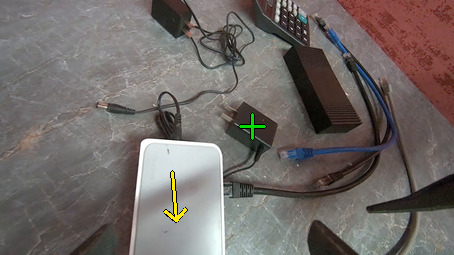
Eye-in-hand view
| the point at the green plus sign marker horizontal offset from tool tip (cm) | right 5 |
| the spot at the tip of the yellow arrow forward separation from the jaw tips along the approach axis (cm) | 4 |
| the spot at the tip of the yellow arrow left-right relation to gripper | left |
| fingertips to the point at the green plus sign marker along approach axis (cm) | 13 |
